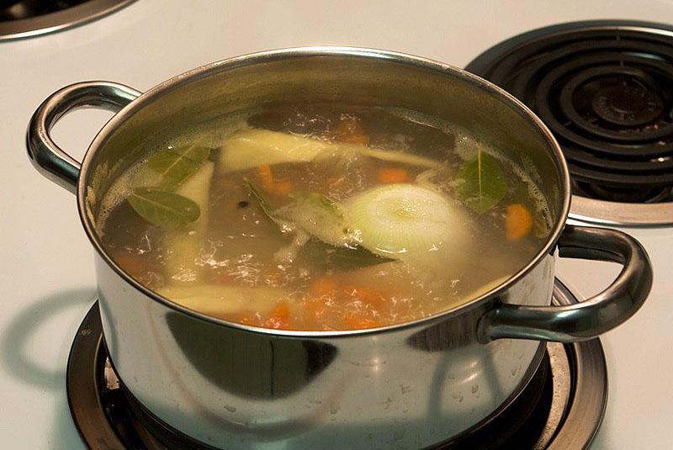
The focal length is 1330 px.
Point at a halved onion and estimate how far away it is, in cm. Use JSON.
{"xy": [405, 221], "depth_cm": 64.5}
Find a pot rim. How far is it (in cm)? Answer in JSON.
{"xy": [319, 53], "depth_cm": 66.8}
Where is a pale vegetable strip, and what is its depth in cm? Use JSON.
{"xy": [297, 150], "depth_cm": 70.6}
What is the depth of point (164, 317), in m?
0.524
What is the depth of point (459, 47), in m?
0.843
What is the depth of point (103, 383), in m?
0.620
